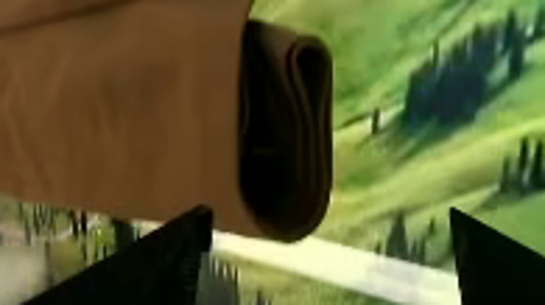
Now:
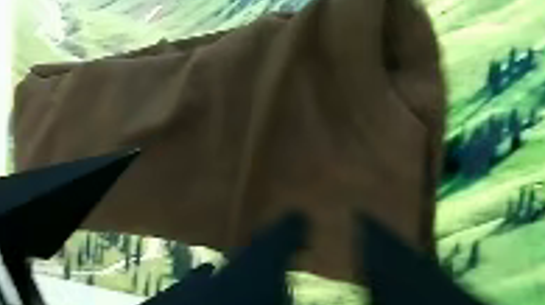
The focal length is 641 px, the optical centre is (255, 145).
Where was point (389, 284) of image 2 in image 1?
on the gripper
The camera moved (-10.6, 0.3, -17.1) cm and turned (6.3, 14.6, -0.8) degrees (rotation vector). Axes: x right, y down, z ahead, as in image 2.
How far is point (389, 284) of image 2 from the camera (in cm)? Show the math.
In image 1: it moves with the camera, so can't triangulate
Depth ≈ 12.1 cm
